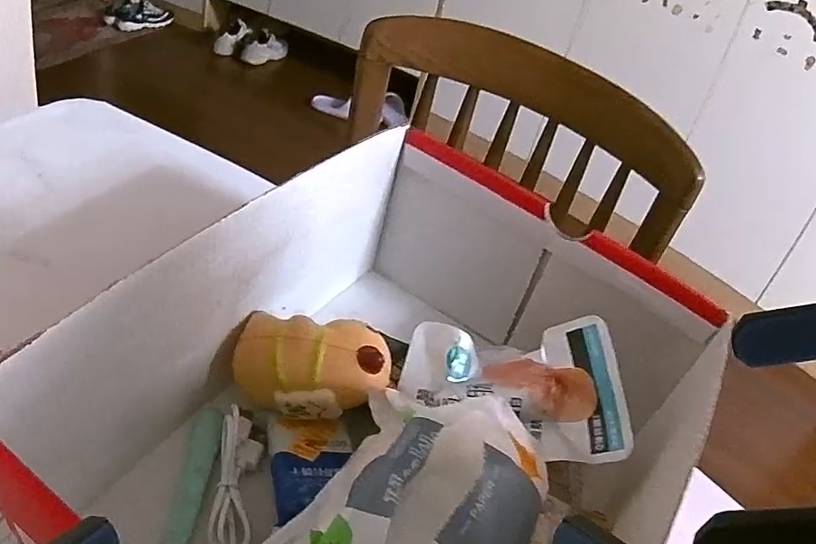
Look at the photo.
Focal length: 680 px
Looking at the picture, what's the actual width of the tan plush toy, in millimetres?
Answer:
About 44 mm.
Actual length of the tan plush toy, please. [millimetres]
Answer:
About 76 mm.
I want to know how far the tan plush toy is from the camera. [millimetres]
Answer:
About 308 mm.
